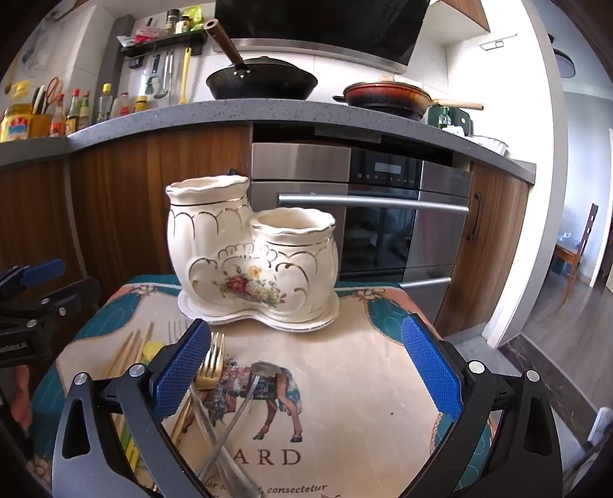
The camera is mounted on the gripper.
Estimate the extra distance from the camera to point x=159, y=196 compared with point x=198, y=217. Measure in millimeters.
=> about 221 mm
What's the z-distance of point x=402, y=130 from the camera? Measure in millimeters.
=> about 423 mm
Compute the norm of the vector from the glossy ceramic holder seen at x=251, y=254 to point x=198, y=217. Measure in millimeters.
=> about 57 mm
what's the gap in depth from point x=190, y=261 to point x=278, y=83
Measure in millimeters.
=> about 336 mm
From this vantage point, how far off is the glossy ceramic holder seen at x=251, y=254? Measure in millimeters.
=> about 202 mm
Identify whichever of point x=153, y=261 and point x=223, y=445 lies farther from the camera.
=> point x=153, y=261
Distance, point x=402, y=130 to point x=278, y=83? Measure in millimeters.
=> about 365 mm
